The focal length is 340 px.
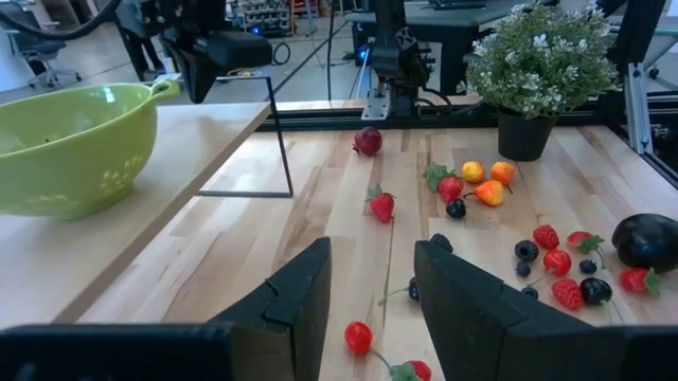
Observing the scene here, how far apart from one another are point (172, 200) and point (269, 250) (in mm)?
176

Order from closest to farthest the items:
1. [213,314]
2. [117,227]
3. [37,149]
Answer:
1. [37,149]
2. [117,227]
3. [213,314]

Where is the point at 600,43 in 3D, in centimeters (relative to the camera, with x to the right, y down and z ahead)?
(31.3, -18.3, 41.2)

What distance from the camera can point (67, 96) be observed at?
1.031 ft

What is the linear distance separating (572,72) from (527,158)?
0.16 metres

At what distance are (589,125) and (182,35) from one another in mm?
680

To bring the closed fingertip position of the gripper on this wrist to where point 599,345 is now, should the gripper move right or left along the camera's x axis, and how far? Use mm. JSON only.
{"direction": "right", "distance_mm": 20}

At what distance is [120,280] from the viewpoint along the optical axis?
0.41m

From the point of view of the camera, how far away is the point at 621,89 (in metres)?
0.57

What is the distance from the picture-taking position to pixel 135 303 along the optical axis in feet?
1.23

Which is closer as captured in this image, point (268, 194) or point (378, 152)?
point (268, 194)

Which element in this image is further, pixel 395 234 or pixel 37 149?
pixel 395 234

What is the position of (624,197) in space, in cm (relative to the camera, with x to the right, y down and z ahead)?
(37.4, 0.4, 45.0)

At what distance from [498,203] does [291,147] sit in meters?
0.38

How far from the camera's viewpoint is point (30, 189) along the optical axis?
22.6 cm

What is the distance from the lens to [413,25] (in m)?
0.86

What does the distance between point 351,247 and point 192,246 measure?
0.21 m

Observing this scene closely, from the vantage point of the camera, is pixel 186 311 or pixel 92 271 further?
pixel 186 311

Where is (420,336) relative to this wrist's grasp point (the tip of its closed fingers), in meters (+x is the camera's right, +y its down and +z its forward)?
(0.061, 0.110, 0.201)

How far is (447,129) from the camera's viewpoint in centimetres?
66.2

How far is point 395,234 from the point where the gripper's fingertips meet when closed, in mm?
328

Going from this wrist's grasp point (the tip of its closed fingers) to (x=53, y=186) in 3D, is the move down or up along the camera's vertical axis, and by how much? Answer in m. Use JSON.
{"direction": "up", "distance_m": 0.024}

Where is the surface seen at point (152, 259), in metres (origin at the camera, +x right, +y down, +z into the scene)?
(-0.241, 0.084, 0.433)

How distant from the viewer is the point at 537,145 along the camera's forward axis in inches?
20.86

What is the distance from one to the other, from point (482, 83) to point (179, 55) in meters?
0.40

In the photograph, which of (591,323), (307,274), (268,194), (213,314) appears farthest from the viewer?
(268,194)

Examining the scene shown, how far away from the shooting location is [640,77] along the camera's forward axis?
54.7 centimetres
